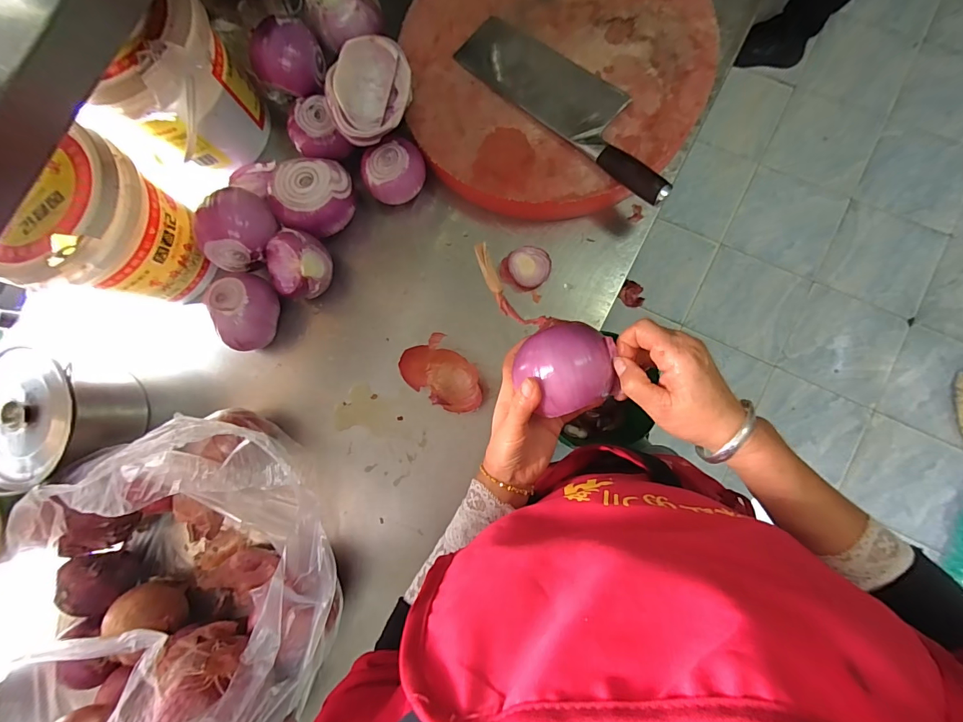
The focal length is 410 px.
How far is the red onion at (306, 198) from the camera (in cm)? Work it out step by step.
Edges: (267, 198), (354, 198)
Physical size: about 12.1 cm
Size in the image = 354 - 267 = 87 px
Depth = focal length * physical size / size in the image = 410 * 12.1 / 87 = 57.0 cm
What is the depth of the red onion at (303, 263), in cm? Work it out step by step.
Edges: (295, 229), (295, 298)
Physical size: about 9.3 cm
Size in the image = 298 - 229 = 69 px
Depth = focal length * physical size / size in the image = 410 * 9.3 / 69 = 55.3 cm
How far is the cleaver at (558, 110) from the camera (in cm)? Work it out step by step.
Edges: (467, 38), (672, 188)
Physical size: about 31.9 cm
Size in the image = sqrt((672 - 467)^2 + (188 - 38)^2) = 254 px
Depth = focal length * physical size / size in the image = 410 * 31.9 / 254 = 51.5 cm
